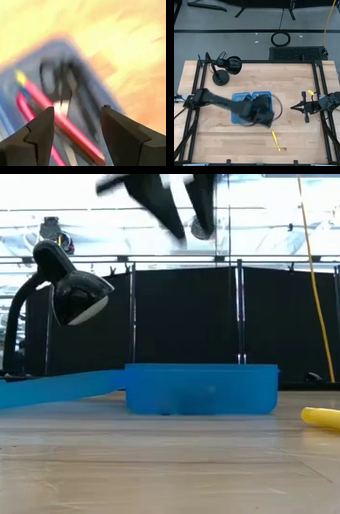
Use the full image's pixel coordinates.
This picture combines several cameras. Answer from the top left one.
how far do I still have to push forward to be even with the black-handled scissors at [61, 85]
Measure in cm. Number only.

11.9

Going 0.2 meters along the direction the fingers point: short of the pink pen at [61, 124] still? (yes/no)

No

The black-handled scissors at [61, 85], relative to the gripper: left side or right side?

left

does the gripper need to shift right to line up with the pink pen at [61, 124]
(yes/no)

No

